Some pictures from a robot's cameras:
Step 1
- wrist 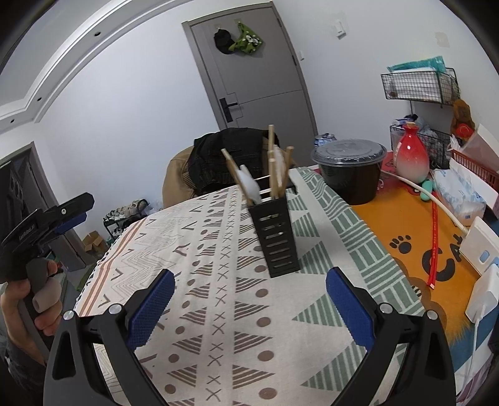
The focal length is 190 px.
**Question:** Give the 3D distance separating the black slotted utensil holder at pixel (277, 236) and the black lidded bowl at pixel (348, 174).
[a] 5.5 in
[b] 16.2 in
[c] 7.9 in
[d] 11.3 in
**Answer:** [c]

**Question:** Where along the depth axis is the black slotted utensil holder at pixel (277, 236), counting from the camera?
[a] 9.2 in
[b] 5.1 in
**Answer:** [a]

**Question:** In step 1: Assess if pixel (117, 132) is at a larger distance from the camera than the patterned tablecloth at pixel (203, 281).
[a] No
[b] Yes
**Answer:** [b]

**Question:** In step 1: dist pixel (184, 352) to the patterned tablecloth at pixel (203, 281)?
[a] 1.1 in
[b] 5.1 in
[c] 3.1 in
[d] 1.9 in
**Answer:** [b]

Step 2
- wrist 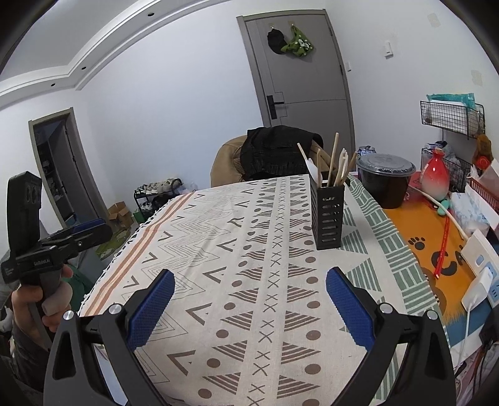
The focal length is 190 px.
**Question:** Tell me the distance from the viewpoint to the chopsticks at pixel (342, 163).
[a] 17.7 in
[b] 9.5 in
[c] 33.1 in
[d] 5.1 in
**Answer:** [b]

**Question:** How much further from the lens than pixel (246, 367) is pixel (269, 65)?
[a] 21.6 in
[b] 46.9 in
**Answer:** [b]

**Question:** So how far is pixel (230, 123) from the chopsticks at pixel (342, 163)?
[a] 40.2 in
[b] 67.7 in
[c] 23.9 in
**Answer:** [b]

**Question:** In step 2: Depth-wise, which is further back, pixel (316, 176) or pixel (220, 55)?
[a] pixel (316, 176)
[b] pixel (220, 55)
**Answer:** [b]

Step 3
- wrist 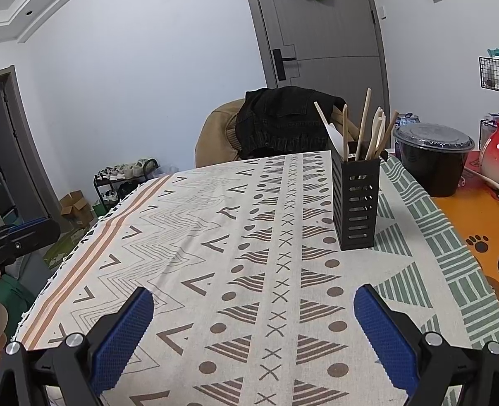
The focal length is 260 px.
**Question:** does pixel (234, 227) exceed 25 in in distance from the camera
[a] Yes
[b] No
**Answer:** [b]

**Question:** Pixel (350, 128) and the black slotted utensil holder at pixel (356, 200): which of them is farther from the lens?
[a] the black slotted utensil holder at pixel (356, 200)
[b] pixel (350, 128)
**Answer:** [b]

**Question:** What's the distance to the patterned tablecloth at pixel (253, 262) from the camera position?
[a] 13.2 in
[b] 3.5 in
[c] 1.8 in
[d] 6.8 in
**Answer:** [a]

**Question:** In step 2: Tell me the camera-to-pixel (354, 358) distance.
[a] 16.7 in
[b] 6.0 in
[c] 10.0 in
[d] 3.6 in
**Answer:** [b]

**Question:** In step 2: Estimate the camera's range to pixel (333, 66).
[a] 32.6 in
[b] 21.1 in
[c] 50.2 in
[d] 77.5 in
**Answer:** [c]

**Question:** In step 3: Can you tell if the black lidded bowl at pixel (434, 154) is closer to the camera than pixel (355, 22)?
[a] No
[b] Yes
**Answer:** [b]

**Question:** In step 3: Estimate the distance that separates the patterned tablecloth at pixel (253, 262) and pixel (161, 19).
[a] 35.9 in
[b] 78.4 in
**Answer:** [b]

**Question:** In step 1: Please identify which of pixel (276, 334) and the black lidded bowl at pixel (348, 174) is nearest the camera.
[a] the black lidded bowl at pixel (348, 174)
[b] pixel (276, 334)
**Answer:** [b]

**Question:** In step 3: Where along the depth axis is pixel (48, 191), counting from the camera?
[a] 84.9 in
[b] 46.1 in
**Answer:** [a]

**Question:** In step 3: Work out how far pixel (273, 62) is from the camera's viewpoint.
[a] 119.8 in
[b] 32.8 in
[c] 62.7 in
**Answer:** [c]

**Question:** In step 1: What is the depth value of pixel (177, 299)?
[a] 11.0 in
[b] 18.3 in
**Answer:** [a]

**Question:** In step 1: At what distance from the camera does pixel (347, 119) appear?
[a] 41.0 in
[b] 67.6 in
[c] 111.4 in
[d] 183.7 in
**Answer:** [a]

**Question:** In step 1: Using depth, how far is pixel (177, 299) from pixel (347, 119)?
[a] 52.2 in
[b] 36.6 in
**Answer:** [a]

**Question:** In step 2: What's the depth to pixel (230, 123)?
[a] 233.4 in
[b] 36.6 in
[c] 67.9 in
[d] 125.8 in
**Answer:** [c]

